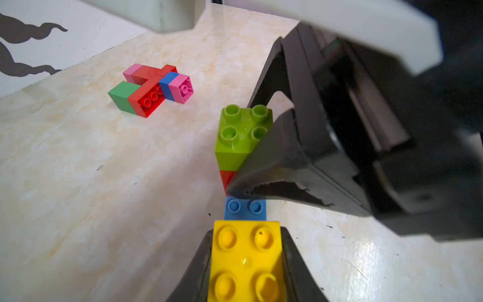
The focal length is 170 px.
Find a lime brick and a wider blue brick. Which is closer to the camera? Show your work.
Lime brick: at (245, 124), depth: about 9.4 cm
Wider blue brick: at (240, 209), depth: about 12.2 cm
Compare the depths: 9.4 < 12.2
Answer: lime brick
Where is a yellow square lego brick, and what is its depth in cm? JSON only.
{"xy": [247, 269], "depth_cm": 7.1}
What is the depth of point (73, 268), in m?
0.154
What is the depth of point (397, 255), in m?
0.158
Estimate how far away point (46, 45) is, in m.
0.358
